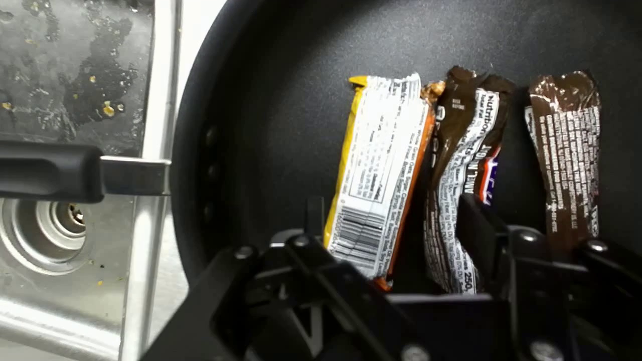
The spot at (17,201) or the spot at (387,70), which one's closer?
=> The spot at (387,70)
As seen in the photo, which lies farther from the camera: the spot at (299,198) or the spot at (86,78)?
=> The spot at (86,78)
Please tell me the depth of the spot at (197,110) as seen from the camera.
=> 161 mm
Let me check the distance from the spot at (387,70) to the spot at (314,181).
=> 74 mm
